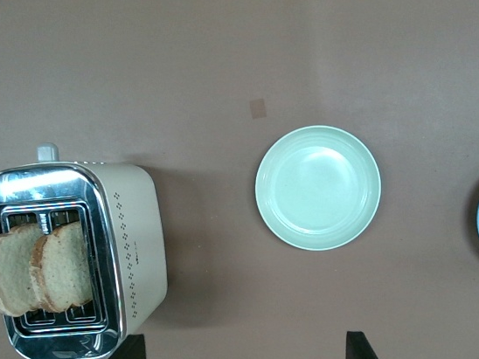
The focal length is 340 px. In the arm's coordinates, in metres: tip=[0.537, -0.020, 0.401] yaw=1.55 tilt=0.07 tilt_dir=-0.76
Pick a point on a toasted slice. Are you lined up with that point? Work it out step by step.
Toasted slice: at (59, 269)
Spot straight below the gripper: (274, 216)
Gap right in the image ~ -0.240 m
Gap up in the image ~ -0.030 m
Image right, in the arm's axes = (cos(yaw), sin(yaw)) = (cos(1.55), sin(1.55)) = (0.021, 1.000)
Image up, in the arm's axes = (-sin(yaw), cos(yaw)) = (-1.000, 0.021)
Move = gap right * image right + gap up * image up = -0.240 * (0.021, 1.000) + (-0.030) * (-1.000, 0.021) = (0.025, -0.241) m
New position = tip + move = (0.537, -0.020) + (0.025, -0.241) = (0.562, -0.261) m
Distance to move = sqrt(0.025**2 + (-0.241)**2) = 0.242 m
Lined up (within 0.02 m)? 0.242 >= 0.02, so no
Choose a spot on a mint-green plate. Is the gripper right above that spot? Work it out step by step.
Mint-green plate: at (317, 186)
Spot straight below the gripper: (274, 216)
Gap right in the image ~ 0.071 m
Gap up in the image ~ 0.047 m
Image right, in the arm's axes = (cos(yaw), sin(yaw)) = (cos(1.55), sin(1.55)) = (0.021, 1.000)
Image up, in the arm's axes = (-sin(yaw), cos(yaw)) = (-1.000, 0.021)
Move = gap right * image right + gap up * image up = 0.071 * (0.021, 1.000) + 0.047 * (-1.000, 0.021) = (-0.046, 0.072) m
New position = tip + move = (0.537, -0.020) + (-0.046, 0.072) = (0.491, 0.052) m
Distance to move = sqrt((-0.046)**2 + 0.072**2) = 0.085 m
Lined up (within 0.02 m)? 0.085 >= 0.02, so no
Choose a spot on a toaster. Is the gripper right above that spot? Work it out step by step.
Toaster: at (50, 193)
Spot straight below the gripper: (274, 216)
Gap right in the image ~ -0.255 m
Gap up in the image ~ 0.057 m
Image right, in the arm's axes = (cos(yaw), sin(yaw)) = (cos(1.55), sin(1.55)) = (0.021, 1.000)
Image up, in the arm's axes = (-sin(yaw), cos(yaw)) = (-1.000, 0.021)
Move = gap right * image right + gap up * image up = -0.255 * (0.021, 1.000) + 0.057 * (-1.000, 0.021) = (-0.062, -0.254) m
New position = tip + move = (0.537, -0.020) + (-0.062, -0.254) = (0.475, -0.274) m
Distance to move = sqrt((-0.062)**2 + (-0.254)**2) = 0.261 m
Lined up (within 0.02 m)? 0.261 >= 0.02, so no
